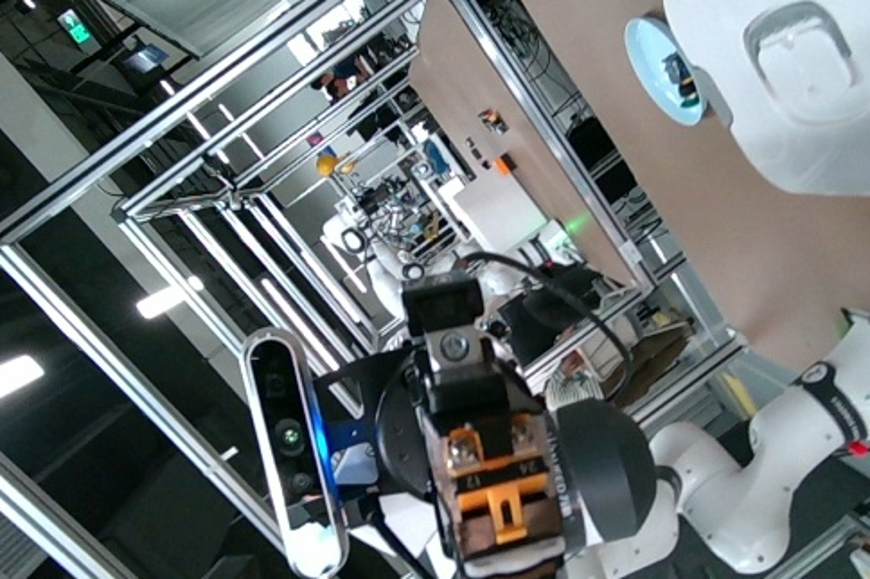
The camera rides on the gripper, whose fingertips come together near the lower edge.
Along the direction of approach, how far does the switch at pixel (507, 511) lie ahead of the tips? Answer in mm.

Estimated 87 mm.

